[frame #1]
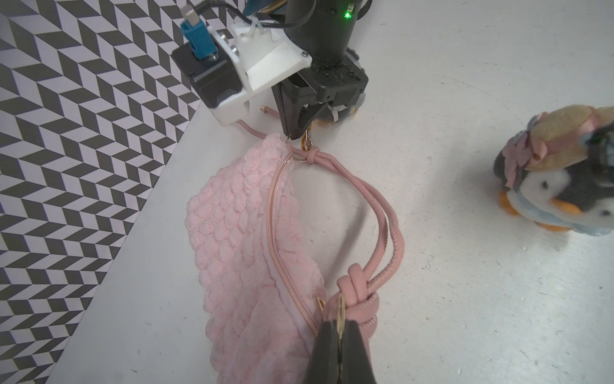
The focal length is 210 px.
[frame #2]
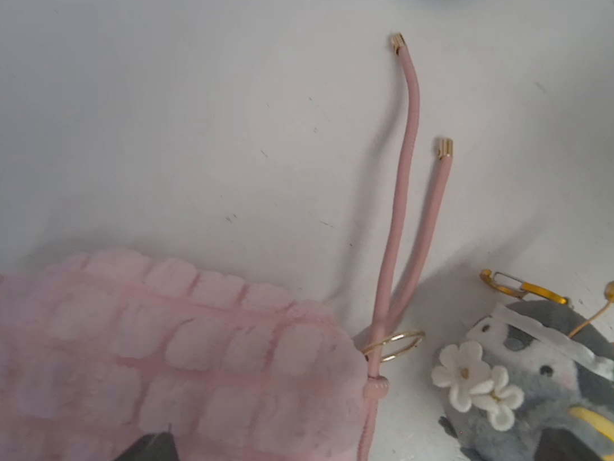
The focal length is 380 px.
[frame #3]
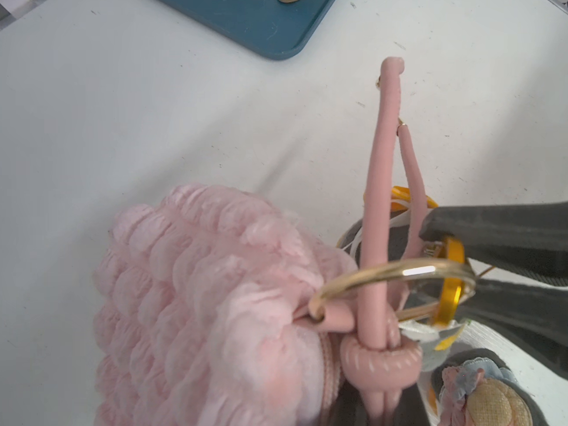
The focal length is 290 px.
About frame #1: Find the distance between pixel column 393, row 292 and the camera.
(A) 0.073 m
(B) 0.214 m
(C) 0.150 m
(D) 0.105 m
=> (B)
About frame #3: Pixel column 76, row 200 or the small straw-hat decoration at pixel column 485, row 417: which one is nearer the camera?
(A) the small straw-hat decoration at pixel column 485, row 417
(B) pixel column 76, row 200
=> (A)
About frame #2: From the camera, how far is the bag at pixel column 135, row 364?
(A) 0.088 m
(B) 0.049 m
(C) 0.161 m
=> (C)
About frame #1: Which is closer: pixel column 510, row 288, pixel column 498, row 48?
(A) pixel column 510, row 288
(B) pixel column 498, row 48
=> (A)
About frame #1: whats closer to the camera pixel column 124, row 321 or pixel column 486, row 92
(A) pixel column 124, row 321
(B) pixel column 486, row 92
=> (B)
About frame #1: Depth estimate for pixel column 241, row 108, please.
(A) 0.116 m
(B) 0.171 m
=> (B)
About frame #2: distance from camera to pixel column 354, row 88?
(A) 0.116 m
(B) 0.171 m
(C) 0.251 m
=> (C)
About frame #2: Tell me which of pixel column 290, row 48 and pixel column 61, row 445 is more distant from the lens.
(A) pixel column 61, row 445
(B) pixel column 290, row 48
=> (B)
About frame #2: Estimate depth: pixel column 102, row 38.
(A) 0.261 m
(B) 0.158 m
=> (A)
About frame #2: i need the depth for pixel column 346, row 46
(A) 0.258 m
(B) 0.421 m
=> (A)
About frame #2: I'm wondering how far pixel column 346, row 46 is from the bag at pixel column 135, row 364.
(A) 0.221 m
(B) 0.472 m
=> (A)
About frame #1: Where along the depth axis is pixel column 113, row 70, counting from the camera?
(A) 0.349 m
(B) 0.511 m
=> (A)
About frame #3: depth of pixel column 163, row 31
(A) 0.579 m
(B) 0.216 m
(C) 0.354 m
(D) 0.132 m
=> (C)
